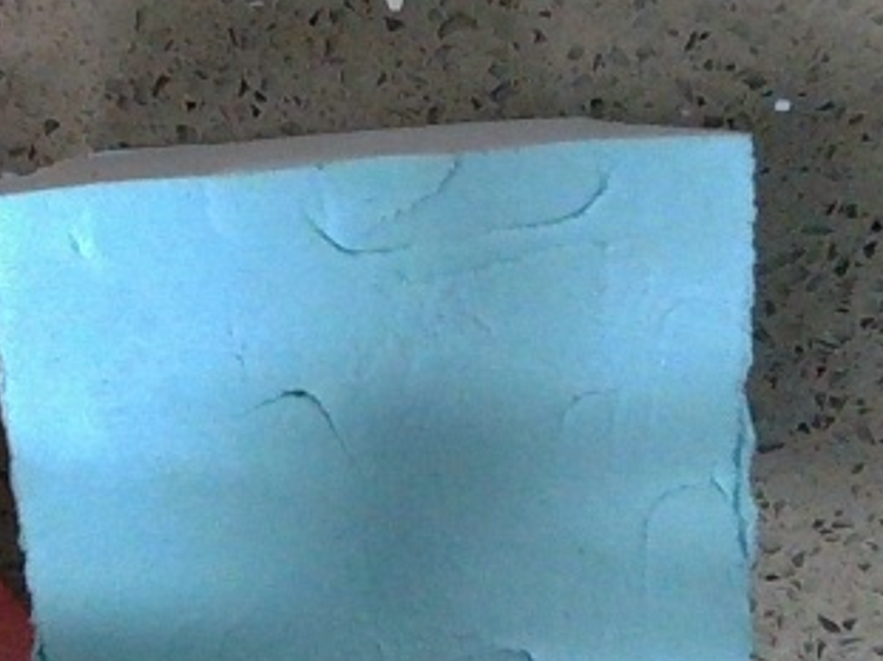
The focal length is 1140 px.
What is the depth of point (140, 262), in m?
0.082
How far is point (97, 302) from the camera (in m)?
0.082
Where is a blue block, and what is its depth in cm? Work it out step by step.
Pixel: (381, 426)
Endpoints: (17, 495), (747, 489)
Size in pixels = √((747 − 17)² + (495 − 489)²) = 730 px
Actual size ≈ 5.5 cm
Depth = focal length × actual size / size in pixels = 1140 × 5.5 / 730 = 8.6 cm
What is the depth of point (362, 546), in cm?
8.4
